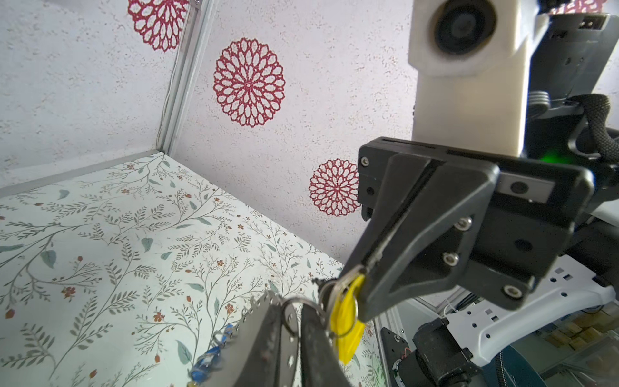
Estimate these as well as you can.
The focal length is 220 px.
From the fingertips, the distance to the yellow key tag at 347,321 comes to 0.025 m.
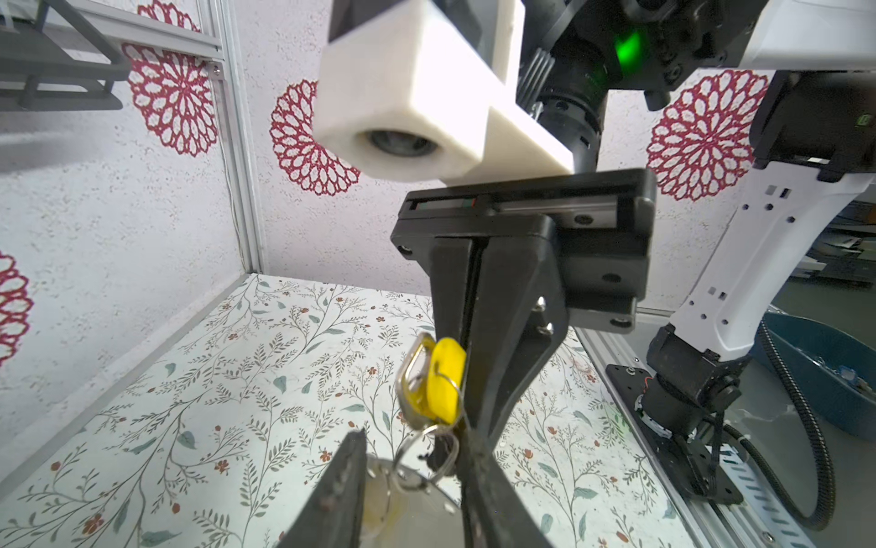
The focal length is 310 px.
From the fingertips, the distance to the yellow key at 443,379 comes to 0.022 m.
